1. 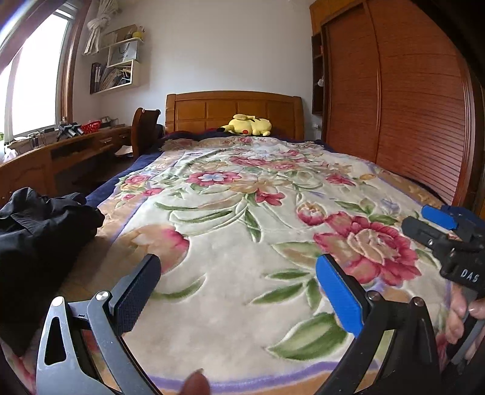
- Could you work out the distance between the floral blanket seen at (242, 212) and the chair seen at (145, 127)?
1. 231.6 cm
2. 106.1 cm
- 2
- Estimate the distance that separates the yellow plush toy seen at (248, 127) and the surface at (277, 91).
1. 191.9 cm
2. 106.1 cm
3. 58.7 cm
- 3
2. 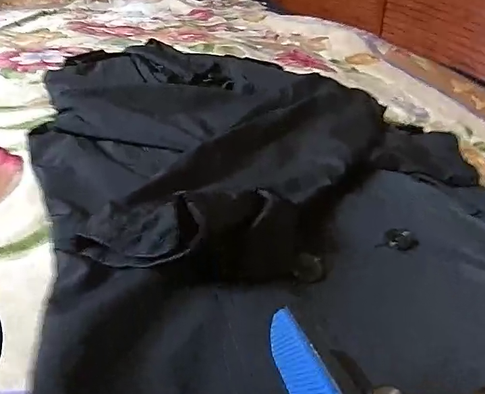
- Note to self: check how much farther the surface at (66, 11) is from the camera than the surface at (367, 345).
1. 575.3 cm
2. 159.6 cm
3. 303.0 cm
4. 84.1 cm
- 4
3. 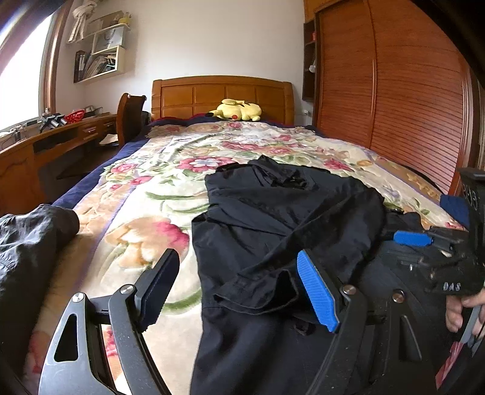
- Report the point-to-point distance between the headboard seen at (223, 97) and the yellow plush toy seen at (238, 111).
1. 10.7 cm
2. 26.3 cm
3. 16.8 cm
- 2
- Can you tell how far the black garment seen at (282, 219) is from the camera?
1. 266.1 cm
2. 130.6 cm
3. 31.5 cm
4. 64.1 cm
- 3
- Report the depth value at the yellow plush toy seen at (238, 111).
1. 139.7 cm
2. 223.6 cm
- 1
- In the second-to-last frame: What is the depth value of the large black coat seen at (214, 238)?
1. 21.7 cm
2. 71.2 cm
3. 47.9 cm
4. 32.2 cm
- 1
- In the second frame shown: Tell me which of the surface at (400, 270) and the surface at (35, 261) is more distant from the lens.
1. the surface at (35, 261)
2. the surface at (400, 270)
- 2
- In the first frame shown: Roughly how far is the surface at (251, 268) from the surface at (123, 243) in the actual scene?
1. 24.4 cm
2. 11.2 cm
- 1
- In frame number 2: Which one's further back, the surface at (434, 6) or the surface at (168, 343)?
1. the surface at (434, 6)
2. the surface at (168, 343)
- 1
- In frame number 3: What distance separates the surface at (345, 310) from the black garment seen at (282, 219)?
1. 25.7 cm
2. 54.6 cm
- 1
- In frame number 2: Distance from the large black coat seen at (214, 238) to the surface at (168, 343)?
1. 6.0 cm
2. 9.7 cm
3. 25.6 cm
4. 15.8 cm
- 1
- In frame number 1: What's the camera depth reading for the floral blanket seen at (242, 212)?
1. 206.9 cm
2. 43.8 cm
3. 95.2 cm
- 2
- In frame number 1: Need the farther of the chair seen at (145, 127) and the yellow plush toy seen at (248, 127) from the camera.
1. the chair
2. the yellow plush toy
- 2
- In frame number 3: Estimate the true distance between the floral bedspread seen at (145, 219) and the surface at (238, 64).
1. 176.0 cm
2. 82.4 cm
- 1
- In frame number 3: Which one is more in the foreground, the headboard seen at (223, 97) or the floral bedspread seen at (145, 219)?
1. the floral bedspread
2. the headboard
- 1
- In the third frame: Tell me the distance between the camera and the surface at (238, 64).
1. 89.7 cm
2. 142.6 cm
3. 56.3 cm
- 2
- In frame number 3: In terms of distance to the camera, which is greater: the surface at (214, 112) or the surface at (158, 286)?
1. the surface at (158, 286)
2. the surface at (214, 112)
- 2
